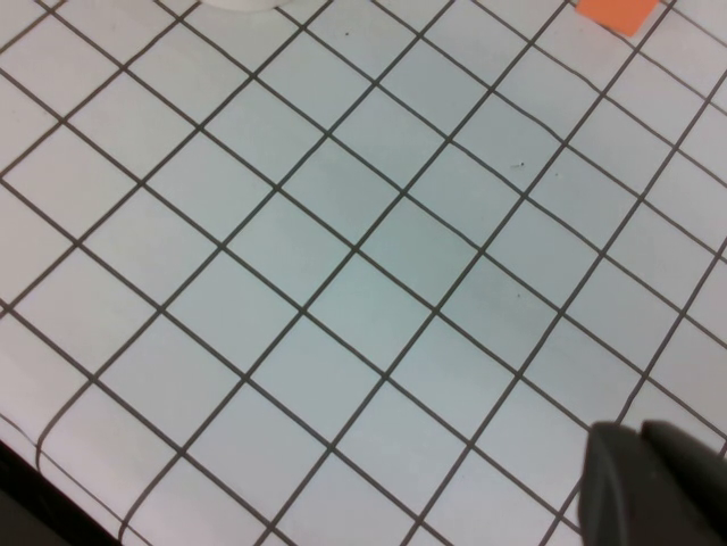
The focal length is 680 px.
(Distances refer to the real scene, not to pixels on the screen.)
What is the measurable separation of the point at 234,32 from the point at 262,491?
227 mm

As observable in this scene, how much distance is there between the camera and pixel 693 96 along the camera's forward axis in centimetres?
38.6

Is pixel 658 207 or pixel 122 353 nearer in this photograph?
pixel 122 353

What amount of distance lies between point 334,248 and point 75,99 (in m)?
0.14

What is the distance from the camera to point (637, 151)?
36.9 cm

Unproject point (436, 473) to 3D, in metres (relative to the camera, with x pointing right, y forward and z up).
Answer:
(0.036, 0.304, -0.085)

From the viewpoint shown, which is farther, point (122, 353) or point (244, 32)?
point (244, 32)

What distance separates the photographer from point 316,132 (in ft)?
1.13

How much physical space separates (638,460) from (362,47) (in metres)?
0.31

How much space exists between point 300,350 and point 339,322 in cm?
2.2

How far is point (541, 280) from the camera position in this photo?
0.34 m

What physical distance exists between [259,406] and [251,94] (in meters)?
0.15

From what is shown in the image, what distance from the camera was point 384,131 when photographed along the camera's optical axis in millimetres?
350

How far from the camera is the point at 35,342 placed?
0.29 metres

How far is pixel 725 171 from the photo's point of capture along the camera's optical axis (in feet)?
1.23

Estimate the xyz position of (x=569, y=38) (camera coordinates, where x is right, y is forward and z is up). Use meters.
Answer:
(0.120, 0.385, 0.135)

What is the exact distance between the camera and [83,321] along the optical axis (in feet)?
0.98

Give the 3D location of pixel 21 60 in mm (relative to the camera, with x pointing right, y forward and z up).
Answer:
(-160, 332, 106)

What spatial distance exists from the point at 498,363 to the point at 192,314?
14.3 cm

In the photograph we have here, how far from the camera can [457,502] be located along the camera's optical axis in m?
0.30
